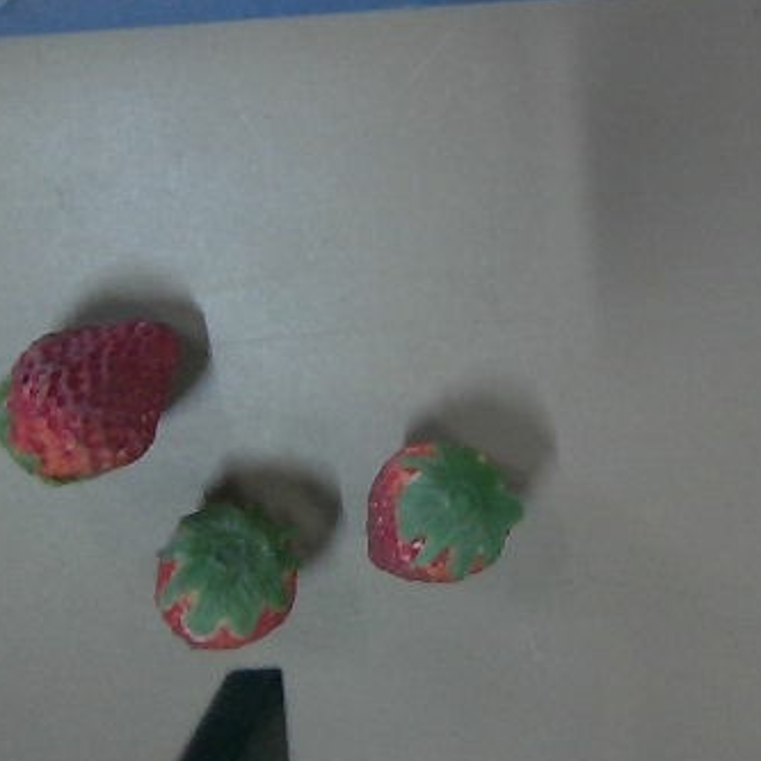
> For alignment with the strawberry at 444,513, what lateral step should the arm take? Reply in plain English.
My estimate is 29 millimeters to the left.
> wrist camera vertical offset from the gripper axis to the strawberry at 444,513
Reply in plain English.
Shift 10 millimeters up to line up.
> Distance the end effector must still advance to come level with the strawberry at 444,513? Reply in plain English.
About 55 millimeters along the axis.
